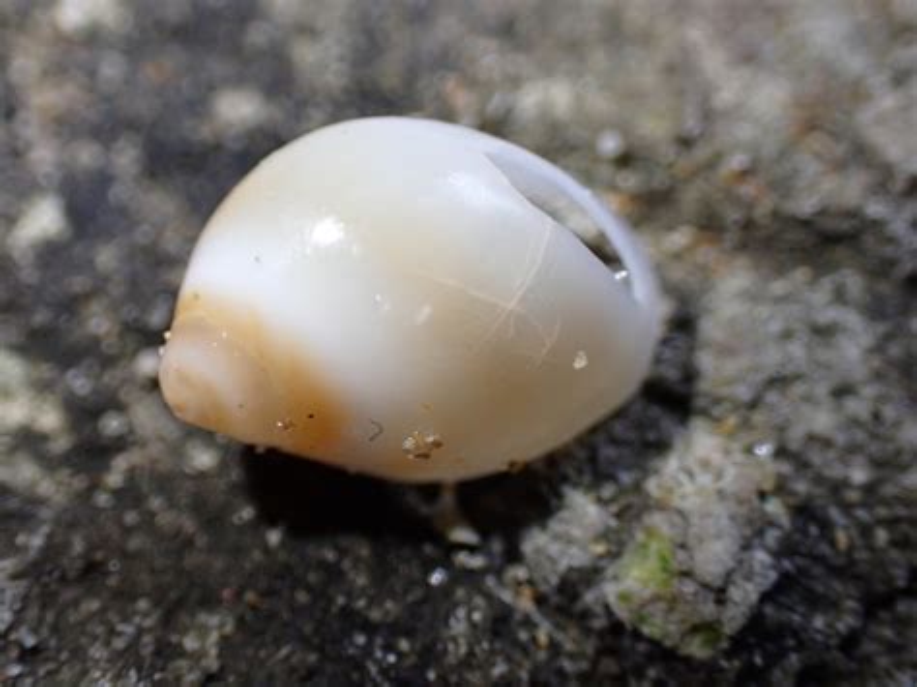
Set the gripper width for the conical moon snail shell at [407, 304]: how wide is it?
Roughly 0.4 inches.
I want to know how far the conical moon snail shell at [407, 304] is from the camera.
Roughly 2.0 inches.
